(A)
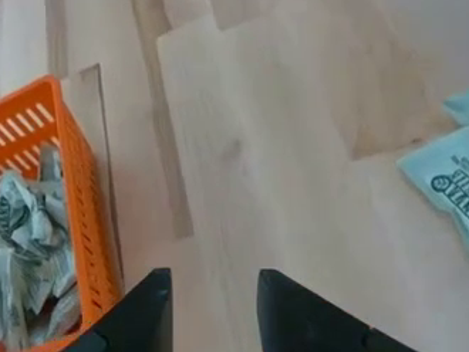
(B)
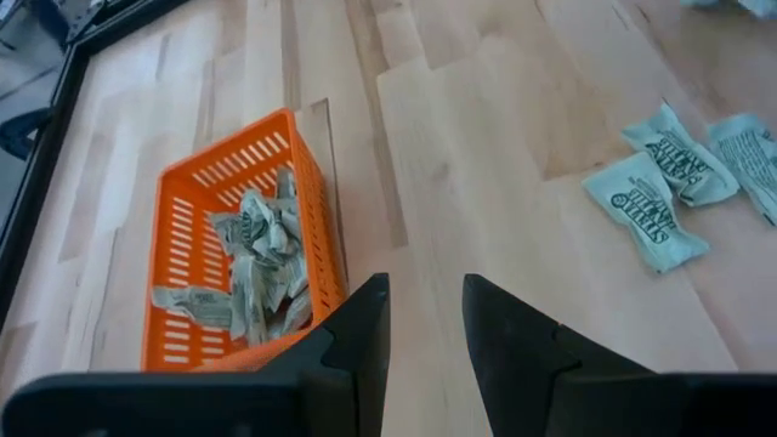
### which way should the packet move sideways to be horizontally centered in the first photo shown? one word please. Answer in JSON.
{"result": "left"}

